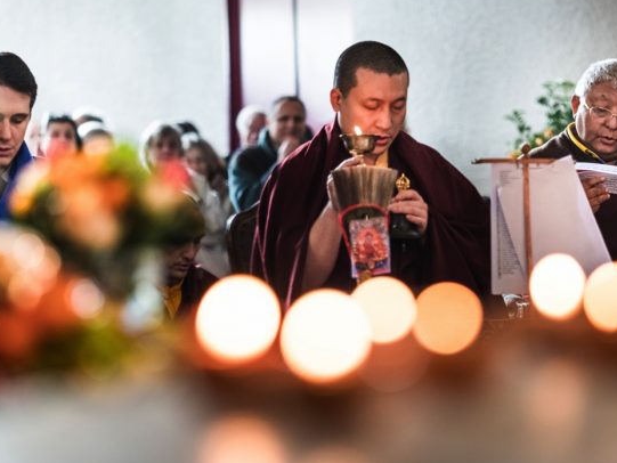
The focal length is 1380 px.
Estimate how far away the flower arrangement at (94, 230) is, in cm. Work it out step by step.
Edges: (9, 198), (203, 227)
Real span: about 19.2 cm
Span in pixels = sqrt((203 - 9)^2 + (227 - 198)^2) = 196 px
Distance from the camera = focal length * real span / span in pixels = 1380 * 19.2 / 196 = 135.2 cm
